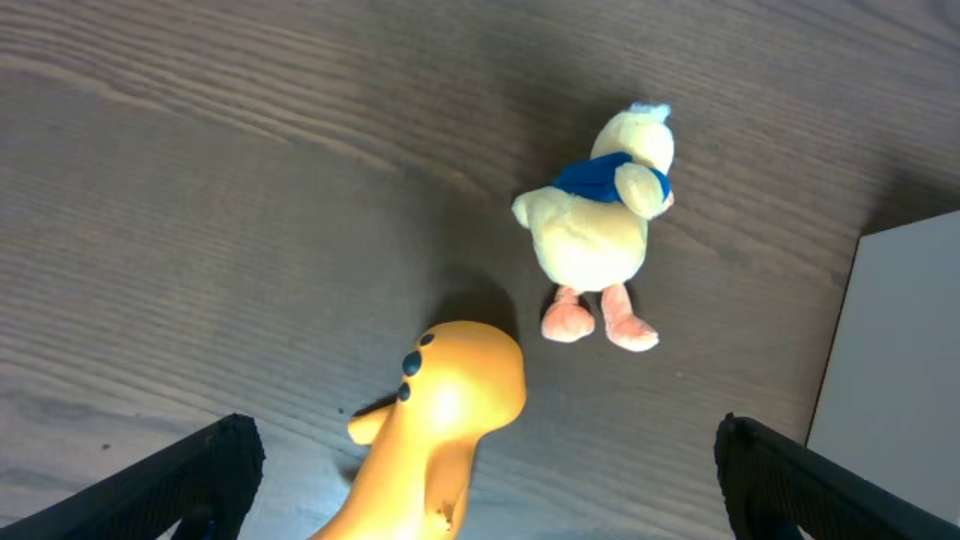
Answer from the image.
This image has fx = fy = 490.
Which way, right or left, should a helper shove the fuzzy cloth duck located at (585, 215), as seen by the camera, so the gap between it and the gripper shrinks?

left

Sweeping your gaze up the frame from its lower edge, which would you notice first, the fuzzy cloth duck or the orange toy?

the orange toy

